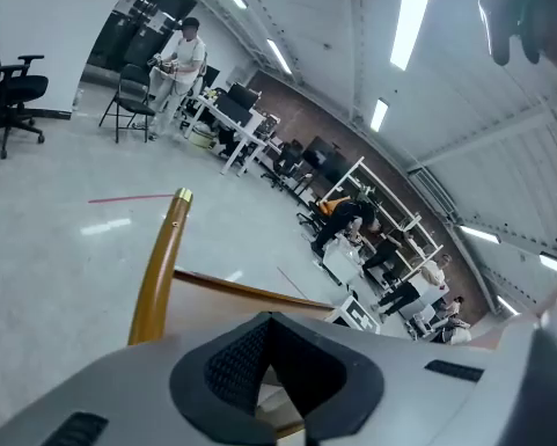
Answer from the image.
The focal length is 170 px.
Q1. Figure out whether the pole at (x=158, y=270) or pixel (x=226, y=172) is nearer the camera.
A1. pole at (x=158, y=270)

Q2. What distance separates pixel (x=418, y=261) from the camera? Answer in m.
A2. 3.818

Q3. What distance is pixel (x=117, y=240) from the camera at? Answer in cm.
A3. 81.2

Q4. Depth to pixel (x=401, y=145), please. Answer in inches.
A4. 135.1

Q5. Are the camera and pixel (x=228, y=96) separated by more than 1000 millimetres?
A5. yep

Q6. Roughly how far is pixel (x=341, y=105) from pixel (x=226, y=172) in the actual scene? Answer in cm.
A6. 377.5

